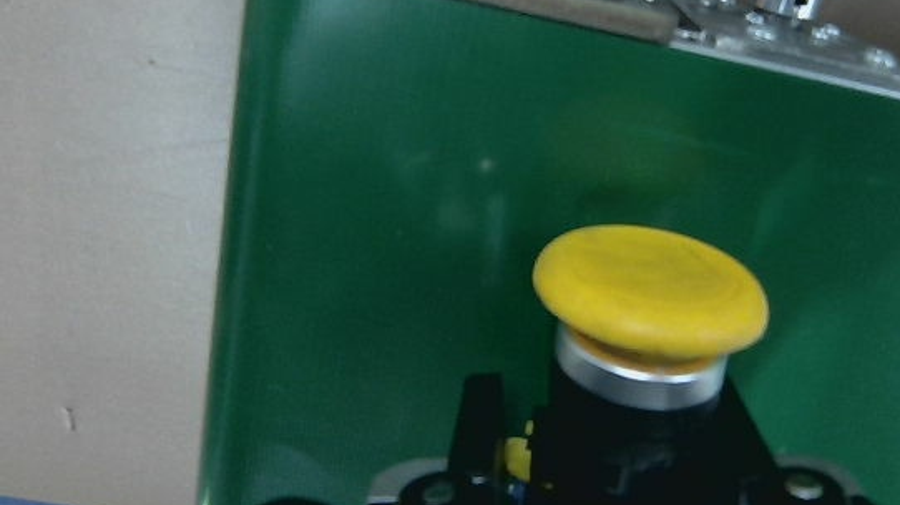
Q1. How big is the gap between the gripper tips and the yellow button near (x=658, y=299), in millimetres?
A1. 47 millimetres from the fingertips.

